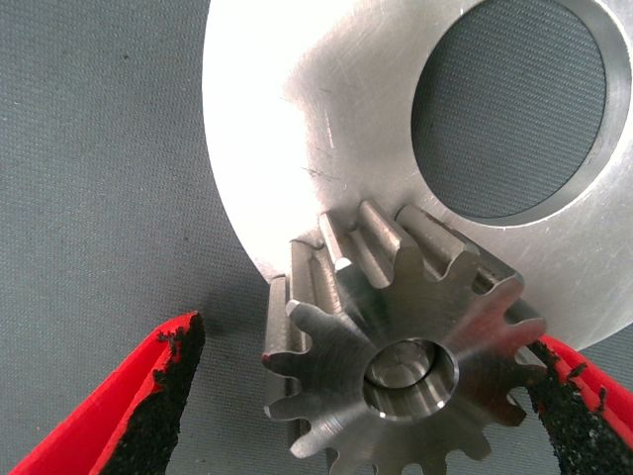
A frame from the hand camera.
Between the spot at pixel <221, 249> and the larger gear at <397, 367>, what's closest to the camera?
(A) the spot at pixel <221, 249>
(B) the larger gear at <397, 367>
B

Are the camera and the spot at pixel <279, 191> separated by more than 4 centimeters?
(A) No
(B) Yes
B

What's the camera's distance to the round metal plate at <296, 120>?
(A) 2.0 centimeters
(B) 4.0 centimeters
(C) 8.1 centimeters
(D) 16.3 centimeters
C

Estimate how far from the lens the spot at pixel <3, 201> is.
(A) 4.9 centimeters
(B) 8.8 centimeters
B

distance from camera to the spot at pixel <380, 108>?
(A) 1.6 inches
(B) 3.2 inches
B

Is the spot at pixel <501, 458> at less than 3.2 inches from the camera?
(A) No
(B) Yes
A

